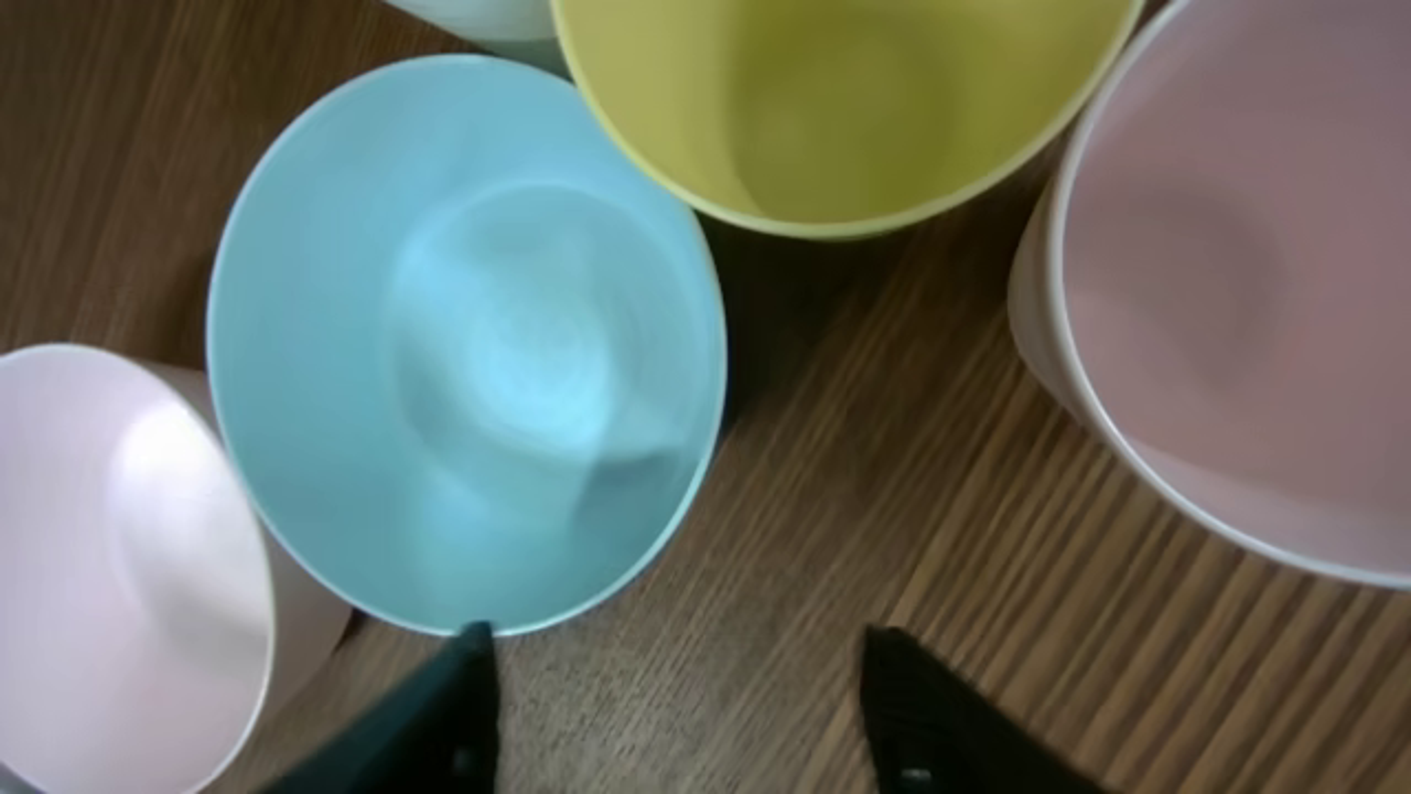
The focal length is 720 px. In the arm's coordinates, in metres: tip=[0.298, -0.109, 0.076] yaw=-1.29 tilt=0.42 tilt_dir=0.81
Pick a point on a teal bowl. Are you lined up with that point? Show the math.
Teal bowl: at (468, 318)
Where the gripper would land: (778, 510)
Offset right in the image ≈ -0.086 m
Offset up in the image ≈ 0.049 m
Image right, in the arm's axes = (cos(yaw), sin(yaw)) = (cos(-1.29), sin(-1.29)) = (0.277, -0.961)
Image up, in the arm's axes = (-sin(yaw), cos(yaw)) = (0.961, 0.277)
Move = offset right * image right + offset up * image up = -0.086 * (0.277, -0.961) + 0.049 * (0.961, 0.277) = (0.023, 0.096) m
Target = tip + move = (0.298, -0.109) + (0.023, 0.096) = (0.321, -0.013) m
Distance to move = sqrt(0.023^2 + 0.096^2) = 0.099 m
Lined up (within 0.02 m)? 0.099 >= 0.02, so no
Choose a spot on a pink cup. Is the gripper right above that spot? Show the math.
Pink cup: at (168, 625)
Where the gripper would land: (778, 510)
Offset right in the image ≈ -0.197 m
Offset up in the image ≈ -0.049 m
Image right, in the arm's axes = (cos(yaw), sin(yaw)) = (cos(-1.29), sin(-1.29)) = (0.277, -0.961)
Image up, in the arm's axes = (-sin(yaw), cos(yaw)) = (0.961, 0.277)
Move = offset right * image right + offset up * image up = -0.197 * (0.277, -0.961) + (-0.049) * (0.961, 0.277) = (-0.102, 0.176) m
Target = tip + move = (0.298, -0.109) + (-0.102, 0.176) = (0.196, 0.067) m
Distance to move = sqrt((-0.102)^2 + 0.176^2) = 0.203 m
Lined up (within 0.02 m)? 0.203 >= 0.02, so no
